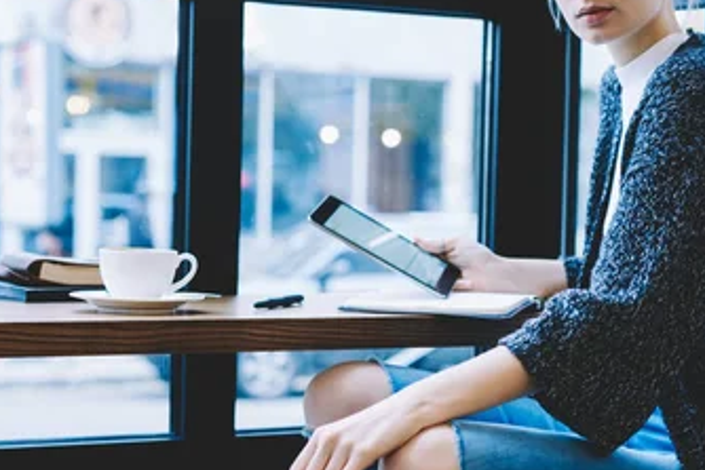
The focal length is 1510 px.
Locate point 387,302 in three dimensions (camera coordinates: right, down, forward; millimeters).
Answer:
(44, 84, 1882)

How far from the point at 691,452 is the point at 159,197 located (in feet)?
2.98

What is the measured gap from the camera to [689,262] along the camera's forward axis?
5.17 feet

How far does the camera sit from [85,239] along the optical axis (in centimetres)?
215

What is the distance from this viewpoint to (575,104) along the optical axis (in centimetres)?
249

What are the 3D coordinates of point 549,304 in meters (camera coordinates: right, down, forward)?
(0.21, 0.07, 1.60)

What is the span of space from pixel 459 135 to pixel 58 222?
2.19 feet

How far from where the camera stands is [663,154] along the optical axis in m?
1.62

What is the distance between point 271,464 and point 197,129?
0.52m

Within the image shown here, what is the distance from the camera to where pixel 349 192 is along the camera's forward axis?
2339 mm

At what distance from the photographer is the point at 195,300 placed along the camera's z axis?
1887mm

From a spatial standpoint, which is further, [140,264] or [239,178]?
[239,178]

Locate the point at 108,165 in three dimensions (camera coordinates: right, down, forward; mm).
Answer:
(-344, -98, 2153)

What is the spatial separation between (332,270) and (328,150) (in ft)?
0.61

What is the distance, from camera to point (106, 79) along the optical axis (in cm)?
215

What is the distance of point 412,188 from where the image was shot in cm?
239

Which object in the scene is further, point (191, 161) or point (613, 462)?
point (191, 161)

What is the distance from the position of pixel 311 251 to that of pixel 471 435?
751 millimetres

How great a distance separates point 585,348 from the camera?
61.4 inches

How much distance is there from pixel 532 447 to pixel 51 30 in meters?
0.94

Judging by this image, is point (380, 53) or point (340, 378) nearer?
point (340, 378)
